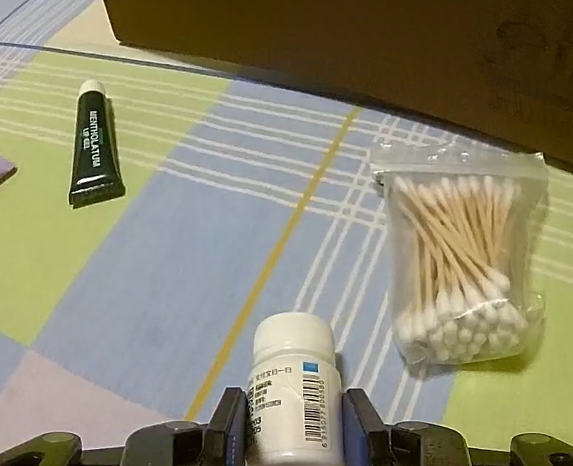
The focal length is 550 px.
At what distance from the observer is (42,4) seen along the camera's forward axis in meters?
0.37

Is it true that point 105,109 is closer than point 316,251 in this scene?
No

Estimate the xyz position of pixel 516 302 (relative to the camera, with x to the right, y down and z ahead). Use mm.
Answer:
(72, 21, 162)

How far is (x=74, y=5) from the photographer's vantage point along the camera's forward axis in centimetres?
36.5

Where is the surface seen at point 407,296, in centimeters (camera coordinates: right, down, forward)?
(4.1, 2.1, 18.2)

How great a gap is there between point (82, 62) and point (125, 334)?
19.6cm

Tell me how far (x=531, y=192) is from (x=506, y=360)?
0.220 ft

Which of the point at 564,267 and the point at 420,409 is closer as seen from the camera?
the point at 420,409

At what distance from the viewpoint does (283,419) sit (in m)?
0.13

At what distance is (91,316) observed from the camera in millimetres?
199

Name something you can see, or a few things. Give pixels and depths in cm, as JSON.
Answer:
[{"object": "white bottle", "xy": [296, 410], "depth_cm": 12.7}]

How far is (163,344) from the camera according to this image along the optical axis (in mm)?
189

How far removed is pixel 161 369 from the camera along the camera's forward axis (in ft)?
0.60

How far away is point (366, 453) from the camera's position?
0.10 meters

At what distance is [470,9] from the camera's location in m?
0.20

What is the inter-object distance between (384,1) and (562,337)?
0.15m

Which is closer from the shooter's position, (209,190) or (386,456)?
(386,456)
